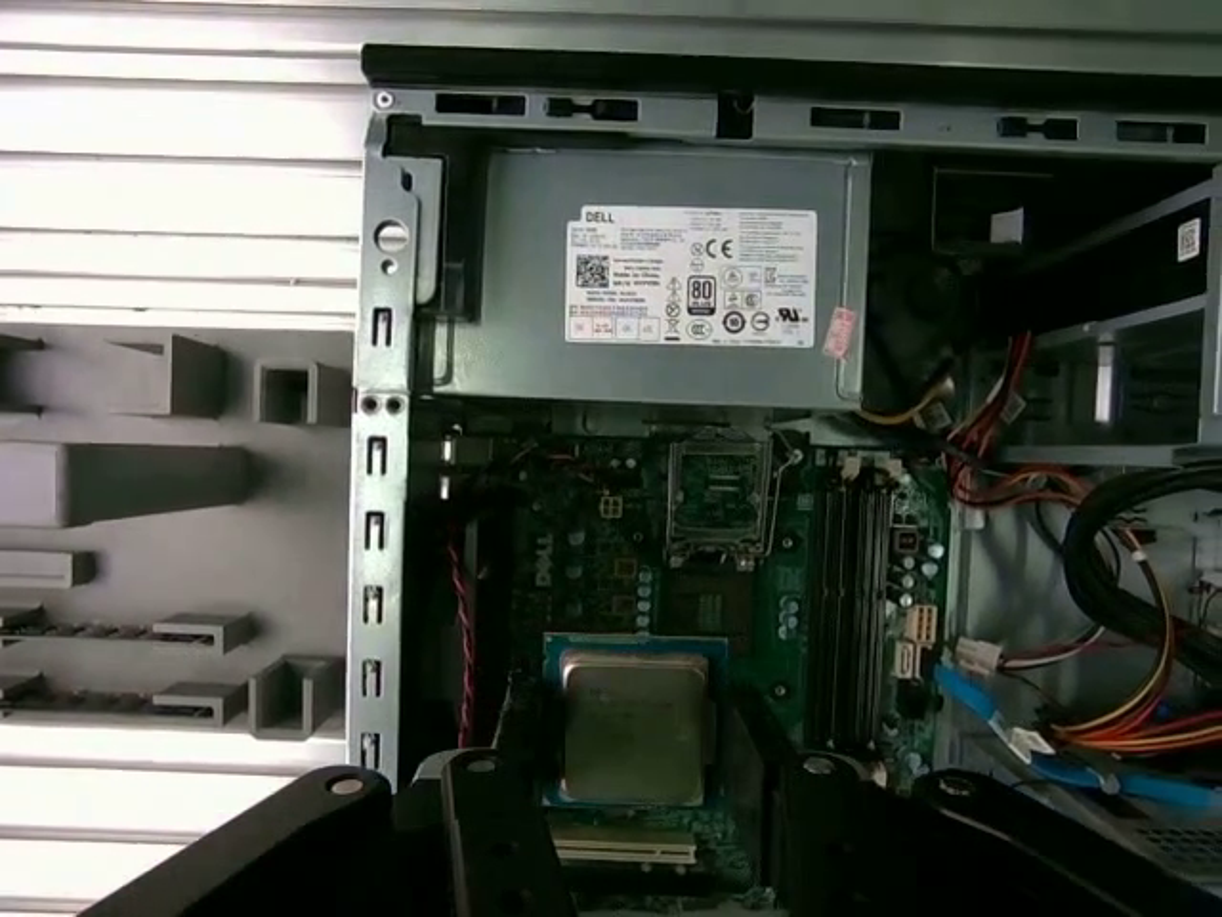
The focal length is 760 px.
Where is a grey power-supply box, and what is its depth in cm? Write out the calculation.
Location: (667, 268)
Edges: (484, 268), (864, 282)
Size in the image = √((864 - 484)² + (282 - 268)²) = 380 px
Actual size ≈ 11.8 cm
Depth = focal length × actual size / size in the image = 760 × 11.8 / 380 = 23.6 cm
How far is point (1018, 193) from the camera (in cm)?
23.9
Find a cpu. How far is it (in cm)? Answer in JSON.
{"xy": [629, 721], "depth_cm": 15.7}
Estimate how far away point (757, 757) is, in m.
0.123
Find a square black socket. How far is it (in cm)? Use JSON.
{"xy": [722, 495], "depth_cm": 37.7}
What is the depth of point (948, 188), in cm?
23.7
